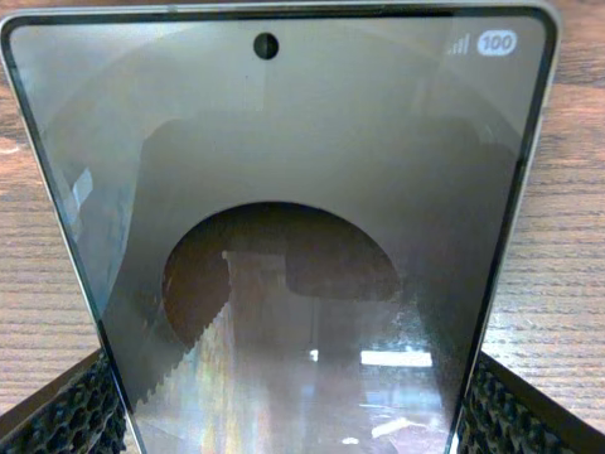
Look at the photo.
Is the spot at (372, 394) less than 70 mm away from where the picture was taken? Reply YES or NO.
NO
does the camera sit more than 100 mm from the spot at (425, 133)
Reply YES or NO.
NO
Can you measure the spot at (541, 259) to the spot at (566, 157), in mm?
25 mm
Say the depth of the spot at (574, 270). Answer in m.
0.100 m
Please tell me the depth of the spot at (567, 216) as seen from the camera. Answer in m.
0.096 m
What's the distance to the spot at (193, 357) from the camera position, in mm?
88 mm
